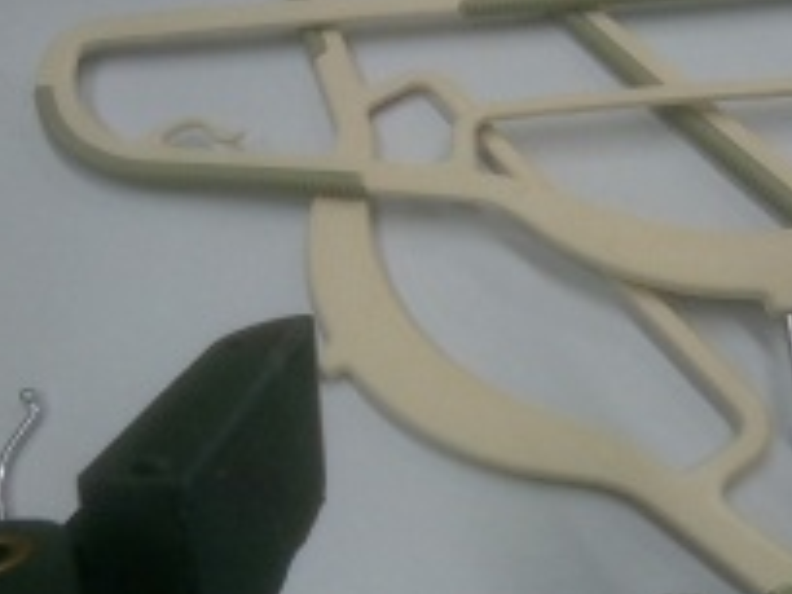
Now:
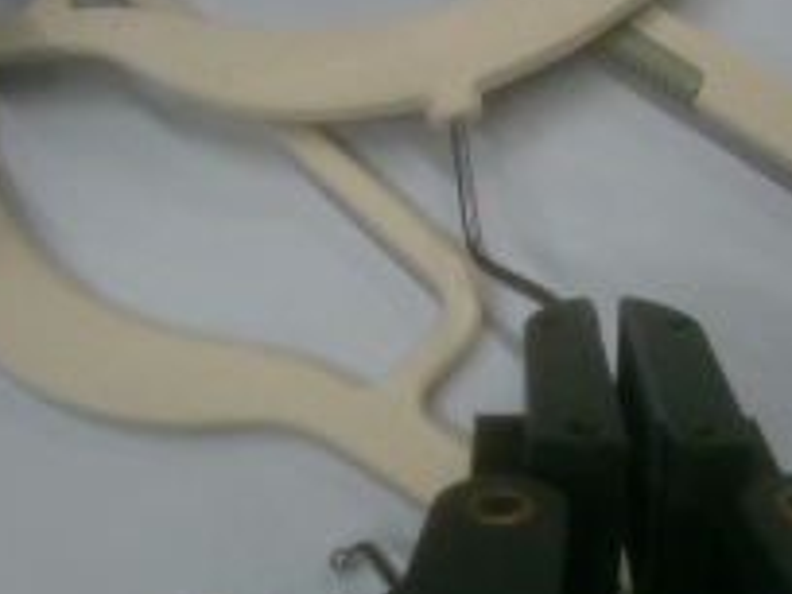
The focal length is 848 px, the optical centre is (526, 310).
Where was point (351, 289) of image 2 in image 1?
[665, 404]
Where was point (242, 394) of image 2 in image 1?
[581, 462]
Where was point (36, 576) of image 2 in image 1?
[392, 567]
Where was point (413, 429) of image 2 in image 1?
[716, 511]
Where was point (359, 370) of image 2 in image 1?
[669, 464]
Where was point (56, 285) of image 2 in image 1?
[431, 352]
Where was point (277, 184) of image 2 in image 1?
[608, 318]
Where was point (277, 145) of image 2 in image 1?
[609, 290]
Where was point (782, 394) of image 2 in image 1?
out of view
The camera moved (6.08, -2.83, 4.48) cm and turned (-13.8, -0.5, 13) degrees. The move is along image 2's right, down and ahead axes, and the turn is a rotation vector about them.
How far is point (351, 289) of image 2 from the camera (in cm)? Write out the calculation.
In image 1: (665, 404)
Lens distortion: small
Corrected for the turn = (665, 404) rotated by (13.8, 0.5, -13) degrees = (668, 165)
Disparity in x = 668 - 351 = 317 px
Pixels from centre = 668 - 526 = 142 px
Depth = (focal length · move right - pixels from centre · move ahead) / disparity = (848 · 6.08 - 142 · 4.48) / 317 = (5155.84 - 636.16) / 317 = 4519.68 / 317 = 14.3 cm
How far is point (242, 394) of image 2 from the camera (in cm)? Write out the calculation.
In image 1: (581, 462)
Lens distortion: small
Corrected for the turn = (581, 462) rotated by (13.8, 0.5, -13) degrees = (597, 241)
Disparity in x = 597 - 242 = 355 px
Pixels from centre = 597 - 526 = 71 px
Depth = (focal length · move right - pixels from centre · move ahead) / disparity = (848 · 6.08 - 71 · 4.48) / 355 = (5155.84 - 318.08) / 355 = 4837.76 / 355 = 13.6 cm
